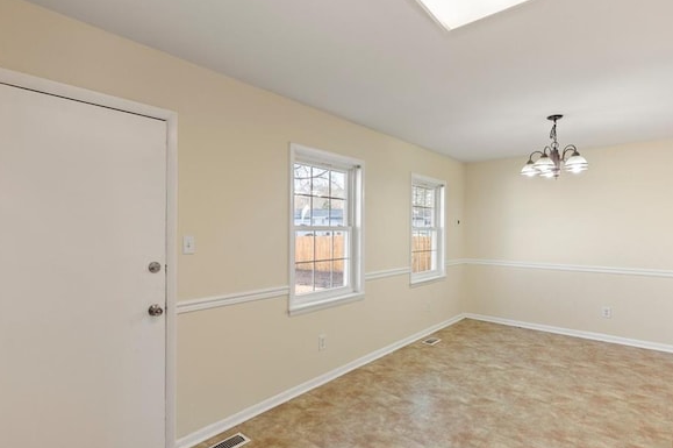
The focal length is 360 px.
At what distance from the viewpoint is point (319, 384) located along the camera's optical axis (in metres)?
3.19

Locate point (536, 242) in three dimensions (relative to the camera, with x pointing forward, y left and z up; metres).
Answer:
(5.14, -2.81, -0.26)

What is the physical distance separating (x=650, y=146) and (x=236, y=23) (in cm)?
492

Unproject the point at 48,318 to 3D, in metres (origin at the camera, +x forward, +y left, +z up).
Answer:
(1.75, 1.43, -0.47)

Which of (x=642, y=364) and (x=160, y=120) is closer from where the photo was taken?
(x=160, y=120)

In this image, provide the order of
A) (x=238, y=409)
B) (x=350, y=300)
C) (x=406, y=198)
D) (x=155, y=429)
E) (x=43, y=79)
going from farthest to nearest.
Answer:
(x=406, y=198)
(x=350, y=300)
(x=238, y=409)
(x=155, y=429)
(x=43, y=79)

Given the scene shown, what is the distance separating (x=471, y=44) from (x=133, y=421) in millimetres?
2885

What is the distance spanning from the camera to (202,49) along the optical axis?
83.0 inches

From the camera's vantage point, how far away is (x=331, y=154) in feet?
10.9

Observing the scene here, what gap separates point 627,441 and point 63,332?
3453mm

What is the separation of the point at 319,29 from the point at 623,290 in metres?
4.84

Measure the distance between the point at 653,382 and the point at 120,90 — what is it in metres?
4.85

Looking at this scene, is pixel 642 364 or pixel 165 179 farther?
pixel 642 364

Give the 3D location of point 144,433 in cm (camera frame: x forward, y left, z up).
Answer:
(209, 113, -123)

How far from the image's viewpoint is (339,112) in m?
3.27

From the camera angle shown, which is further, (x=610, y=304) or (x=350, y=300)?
(x=610, y=304)

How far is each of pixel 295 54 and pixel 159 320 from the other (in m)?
1.81

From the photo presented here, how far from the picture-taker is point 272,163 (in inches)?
111

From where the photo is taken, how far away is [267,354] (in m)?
2.78

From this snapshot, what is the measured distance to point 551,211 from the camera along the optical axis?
499 cm

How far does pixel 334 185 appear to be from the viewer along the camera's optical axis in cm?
358

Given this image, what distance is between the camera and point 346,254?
3.69 m

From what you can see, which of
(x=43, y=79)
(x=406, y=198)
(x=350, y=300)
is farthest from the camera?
(x=406, y=198)
